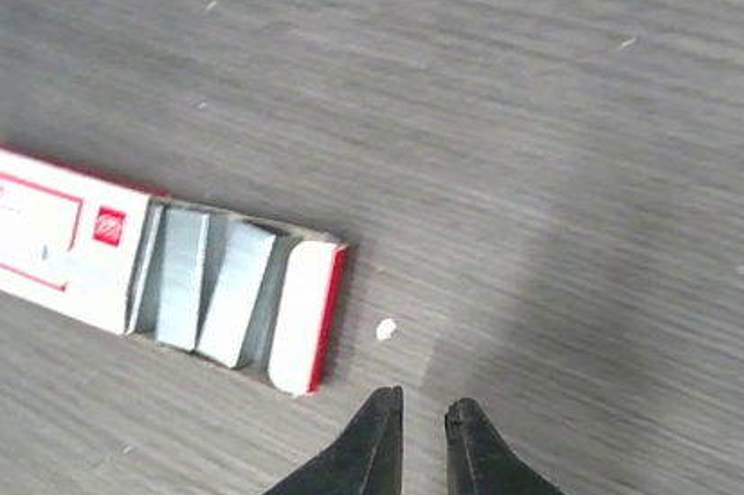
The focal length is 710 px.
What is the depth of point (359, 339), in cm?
17.5
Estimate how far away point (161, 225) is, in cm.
18.1
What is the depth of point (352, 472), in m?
0.099
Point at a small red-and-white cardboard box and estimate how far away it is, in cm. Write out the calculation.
Location: (49, 234)
Edges: (121, 334), (159, 194)
Size in pixels = √((159 − 121)² + (334 − 194)²) = 145 px
True size ≈ 3.9 cm
Distance = focal length × true size / size in pixels = 710 × 3.9 / 145 = 19.1 cm
